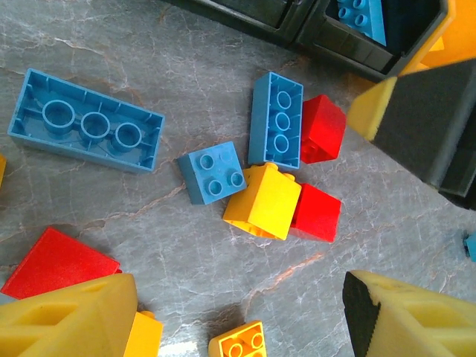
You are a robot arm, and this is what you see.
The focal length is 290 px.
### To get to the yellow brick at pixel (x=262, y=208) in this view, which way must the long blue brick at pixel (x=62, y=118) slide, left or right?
right

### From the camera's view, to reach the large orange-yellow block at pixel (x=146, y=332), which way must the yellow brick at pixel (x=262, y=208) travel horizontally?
left

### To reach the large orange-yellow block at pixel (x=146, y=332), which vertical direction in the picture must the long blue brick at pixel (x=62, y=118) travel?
down

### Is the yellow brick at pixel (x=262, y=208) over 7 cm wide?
no

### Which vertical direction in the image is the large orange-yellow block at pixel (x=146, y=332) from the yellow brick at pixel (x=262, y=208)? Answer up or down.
down

